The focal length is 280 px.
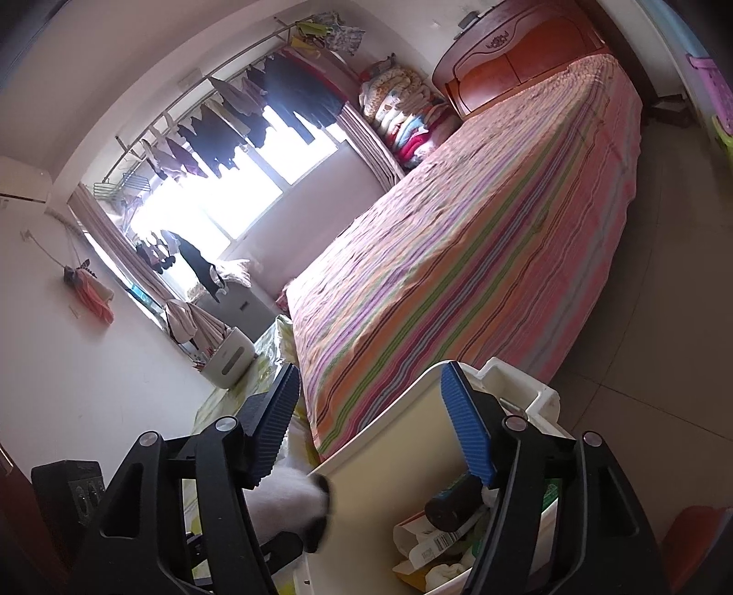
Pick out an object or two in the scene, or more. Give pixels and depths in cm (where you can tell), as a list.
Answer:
- barcoded carton (428, 547)
- dark bottle (448, 503): 15.6 cm
- bin (395, 454): 21.8 cm

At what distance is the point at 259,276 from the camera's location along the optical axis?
8.487 ft

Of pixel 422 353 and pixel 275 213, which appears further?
pixel 275 213

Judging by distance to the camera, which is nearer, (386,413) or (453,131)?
(386,413)

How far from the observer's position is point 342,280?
68.9cm

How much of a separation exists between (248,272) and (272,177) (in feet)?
3.20

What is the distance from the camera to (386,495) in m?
0.21

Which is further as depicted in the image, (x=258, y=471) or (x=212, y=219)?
(x=212, y=219)

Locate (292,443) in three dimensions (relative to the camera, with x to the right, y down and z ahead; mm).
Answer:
(-100, 190, 329)

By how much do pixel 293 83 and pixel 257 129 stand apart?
548 millimetres

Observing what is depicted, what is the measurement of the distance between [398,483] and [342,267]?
0.66m

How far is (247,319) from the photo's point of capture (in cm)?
210.7

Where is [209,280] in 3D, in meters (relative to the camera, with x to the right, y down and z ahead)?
(-1.176, -0.141, 1.840)

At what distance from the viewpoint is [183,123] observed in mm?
1667

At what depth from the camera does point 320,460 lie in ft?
1.09

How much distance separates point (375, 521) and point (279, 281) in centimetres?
263.3

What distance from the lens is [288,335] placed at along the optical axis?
832 mm

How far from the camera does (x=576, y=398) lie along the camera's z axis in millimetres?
461
